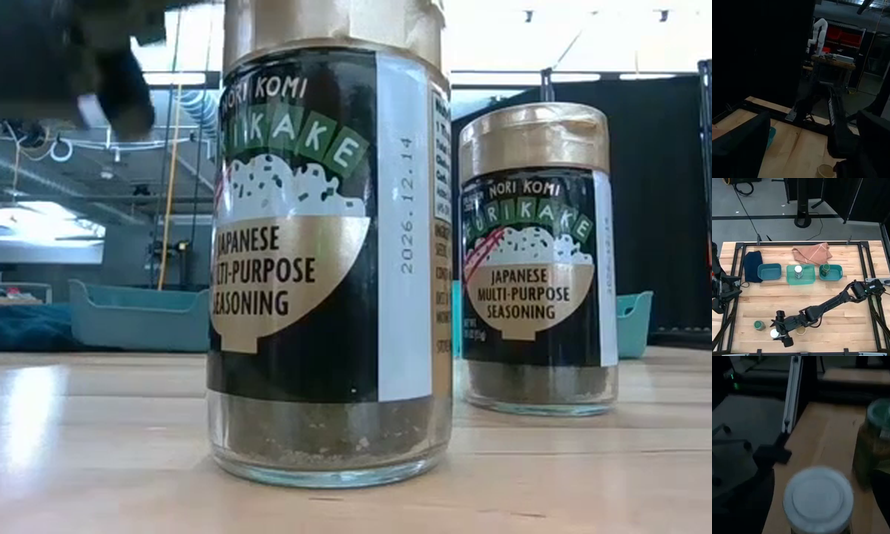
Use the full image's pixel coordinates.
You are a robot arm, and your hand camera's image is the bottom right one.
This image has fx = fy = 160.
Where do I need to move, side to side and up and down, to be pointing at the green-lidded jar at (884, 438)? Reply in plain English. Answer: Roughly 5.6 centimetres to the right and 1.1 centimetres up.
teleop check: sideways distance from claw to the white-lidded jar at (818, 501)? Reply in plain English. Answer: Estimate: 0.5 centimetres to the left.
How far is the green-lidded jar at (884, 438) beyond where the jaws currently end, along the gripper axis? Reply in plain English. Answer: Around 4.5 centimetres forward.
